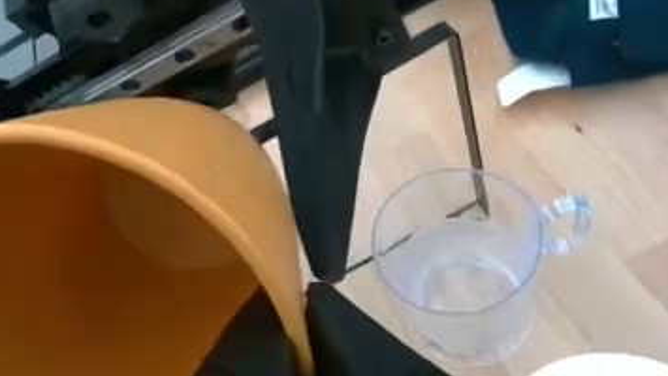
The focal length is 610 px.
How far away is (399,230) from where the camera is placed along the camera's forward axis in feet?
1.322

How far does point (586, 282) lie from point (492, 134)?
0.405 feet

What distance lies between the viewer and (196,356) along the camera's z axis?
14.8cm

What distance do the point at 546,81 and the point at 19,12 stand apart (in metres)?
0.373

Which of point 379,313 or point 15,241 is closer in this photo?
point 15,241

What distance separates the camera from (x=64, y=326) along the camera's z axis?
13.7 centimetres

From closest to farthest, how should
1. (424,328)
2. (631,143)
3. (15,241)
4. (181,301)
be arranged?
1. (15,241)
2. (181,301)
3. (424,328)
4. (631,143)

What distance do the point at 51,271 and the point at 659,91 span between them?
1.360 feet

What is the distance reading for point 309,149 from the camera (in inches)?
5.47

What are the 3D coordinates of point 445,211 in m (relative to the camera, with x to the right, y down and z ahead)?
(0.067, 0.015, 0.396)

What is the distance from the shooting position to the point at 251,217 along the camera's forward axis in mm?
93

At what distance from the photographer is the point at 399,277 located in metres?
0.377

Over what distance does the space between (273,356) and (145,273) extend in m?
0.103

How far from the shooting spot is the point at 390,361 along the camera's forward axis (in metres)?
0.075

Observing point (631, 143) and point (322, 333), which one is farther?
point (631, 143)

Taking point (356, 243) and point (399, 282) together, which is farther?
point (356, 243)

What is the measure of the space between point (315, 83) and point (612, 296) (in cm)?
29.9

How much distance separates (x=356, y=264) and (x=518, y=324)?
10.4 cm

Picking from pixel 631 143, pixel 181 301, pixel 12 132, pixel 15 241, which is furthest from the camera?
pixel 631 143

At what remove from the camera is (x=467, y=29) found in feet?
1.670

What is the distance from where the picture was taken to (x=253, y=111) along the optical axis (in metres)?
0.523

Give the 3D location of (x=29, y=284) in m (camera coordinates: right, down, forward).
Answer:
(-0.071, 0.023, 0.132)

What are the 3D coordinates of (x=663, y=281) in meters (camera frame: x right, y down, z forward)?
(0.183, 0.053, 0.372)
